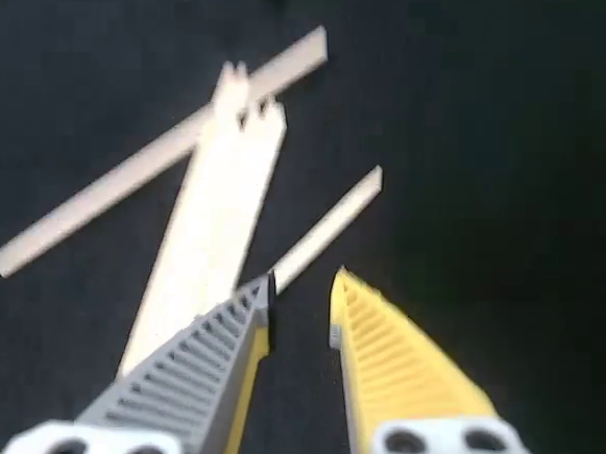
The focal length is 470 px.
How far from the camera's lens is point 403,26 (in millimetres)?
231

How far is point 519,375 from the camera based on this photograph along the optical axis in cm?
20.7

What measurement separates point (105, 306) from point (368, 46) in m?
0.177

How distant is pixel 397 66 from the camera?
22.8 cm

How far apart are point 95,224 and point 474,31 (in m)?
0.204

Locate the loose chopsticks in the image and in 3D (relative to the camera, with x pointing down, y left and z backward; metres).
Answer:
(214, 188), at (-0.018, 0.042, -0.224)

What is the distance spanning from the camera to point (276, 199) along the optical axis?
22.3cm

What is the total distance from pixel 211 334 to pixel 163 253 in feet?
0.410

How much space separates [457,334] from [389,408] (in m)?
0.135

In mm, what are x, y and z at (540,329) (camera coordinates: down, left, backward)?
(44, -102, -208)

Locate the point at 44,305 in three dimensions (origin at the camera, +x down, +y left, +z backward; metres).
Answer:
(0.037, 0.122, -0.225)

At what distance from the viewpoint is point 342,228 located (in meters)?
0.218

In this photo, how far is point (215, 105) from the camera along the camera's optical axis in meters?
0.233

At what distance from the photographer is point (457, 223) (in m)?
0.216

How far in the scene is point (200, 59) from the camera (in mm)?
236
